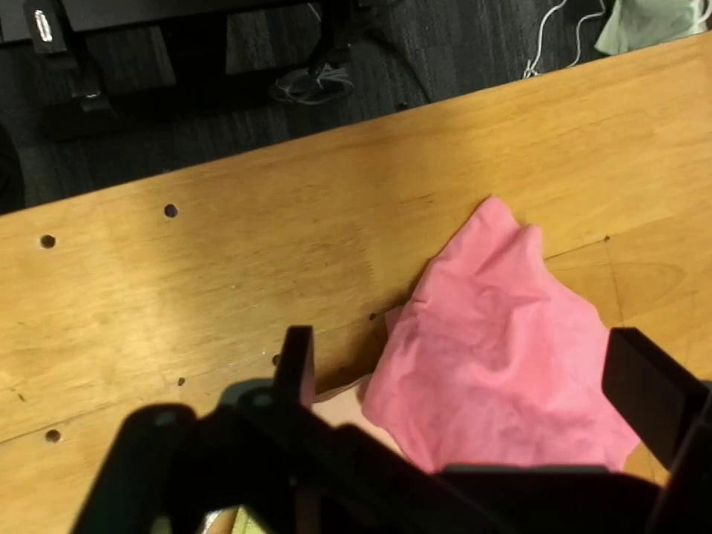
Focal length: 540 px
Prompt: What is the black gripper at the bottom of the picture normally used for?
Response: Grasping and holding objects

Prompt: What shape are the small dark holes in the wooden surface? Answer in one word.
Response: Round

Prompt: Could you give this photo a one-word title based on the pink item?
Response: Fabric

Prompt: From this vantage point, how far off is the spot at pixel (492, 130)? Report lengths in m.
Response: 0.423 m.

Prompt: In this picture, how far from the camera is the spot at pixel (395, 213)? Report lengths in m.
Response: 0.412 m.

